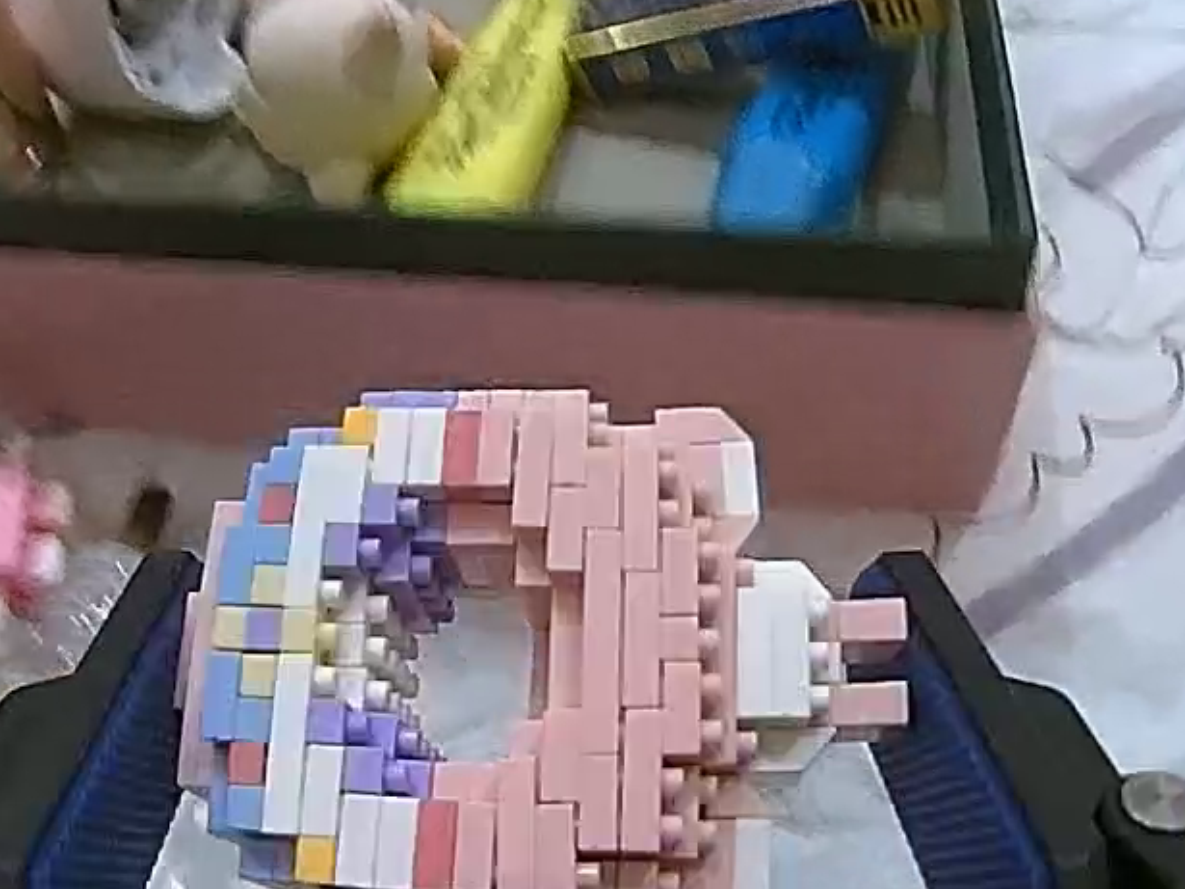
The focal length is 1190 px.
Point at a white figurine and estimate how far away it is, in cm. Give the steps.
Location: (342, 89)
Edges: (251, 15), (409, 138)
Size in the image = √((409 - 251)² + (138 - 15)²) = 200 px
True size ≈ 4.0 cm
Depth = focal length × true size / size in the image = 1190 × 4.0 / 200 = 23.8 cm
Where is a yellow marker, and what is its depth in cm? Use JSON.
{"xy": [480, 159], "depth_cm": 22.5}
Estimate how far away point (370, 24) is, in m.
0.218
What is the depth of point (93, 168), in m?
0.260
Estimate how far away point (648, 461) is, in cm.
10.2
